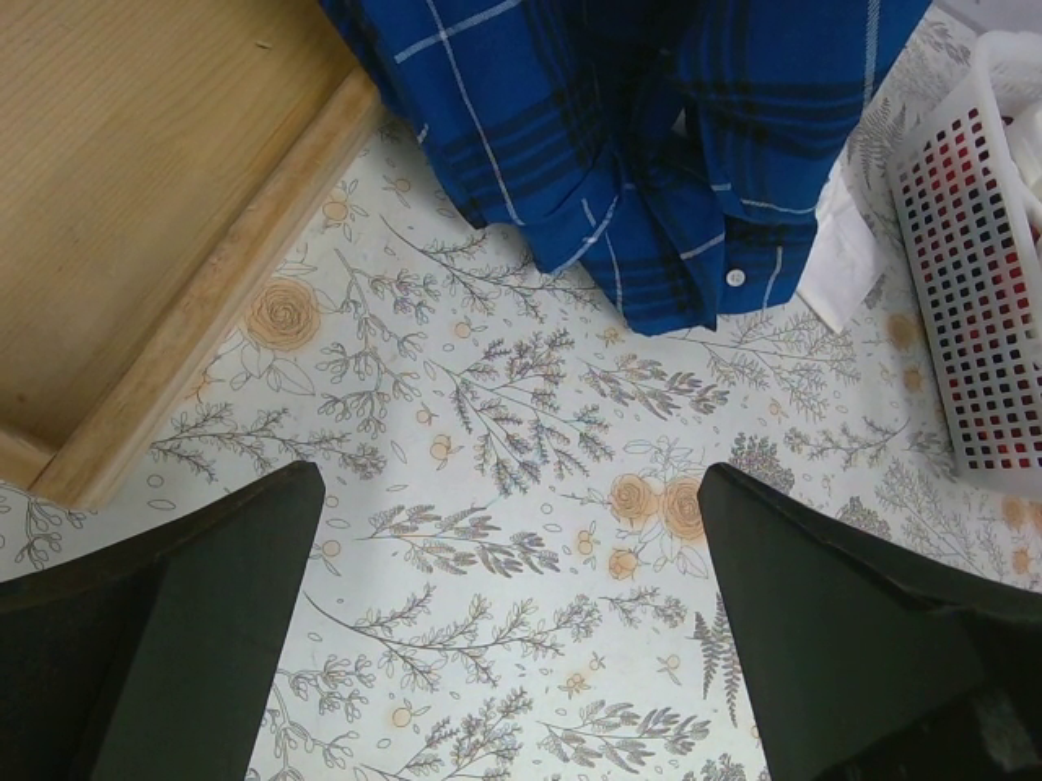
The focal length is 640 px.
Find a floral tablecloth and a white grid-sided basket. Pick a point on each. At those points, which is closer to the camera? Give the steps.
Floral tablecloth: pixel (490, 684), depth ≈ 32.8 cm
White grid-sided basket: pixel (977, 293), depth ≈ 44.2 cm
Depths: 32.8 < 44.2
Closer: floral tablecloth
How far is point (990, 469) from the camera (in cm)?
45.4
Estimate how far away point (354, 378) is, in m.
0.33
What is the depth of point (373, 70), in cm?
29.5
